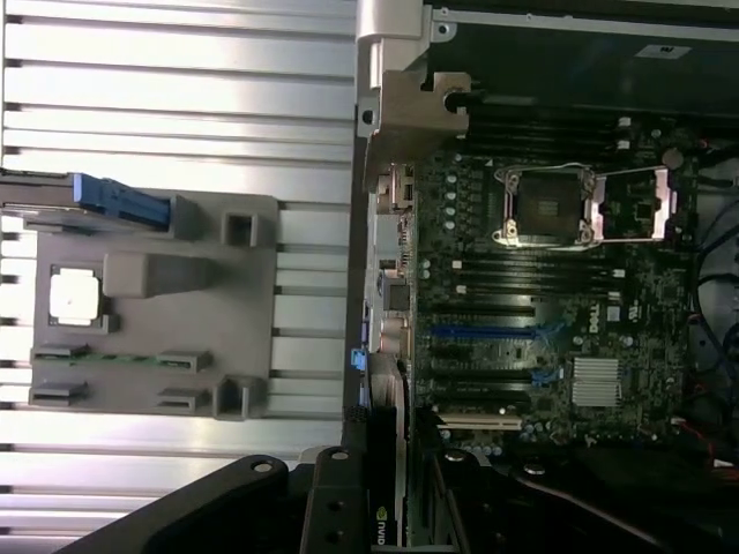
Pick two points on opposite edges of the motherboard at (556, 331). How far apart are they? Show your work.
Actual span ≈ 27.3 cm
Edges: (545, 146), (564, 443)
Span in pixels = √((564 − 545)² + (443 − 146)²) = 298 px
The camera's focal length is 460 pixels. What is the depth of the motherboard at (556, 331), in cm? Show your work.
Depth = focal length × actual span / span in pixels = 460 × 27.3 / 298 = 42.1 cm
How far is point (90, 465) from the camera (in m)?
0.43
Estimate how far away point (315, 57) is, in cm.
42.6
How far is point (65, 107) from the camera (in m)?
0.42
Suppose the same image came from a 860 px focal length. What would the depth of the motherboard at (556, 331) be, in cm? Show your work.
Depth = focal length × actual span / span in pixels = 860 × 27.3 / 298 = 78.8 cm
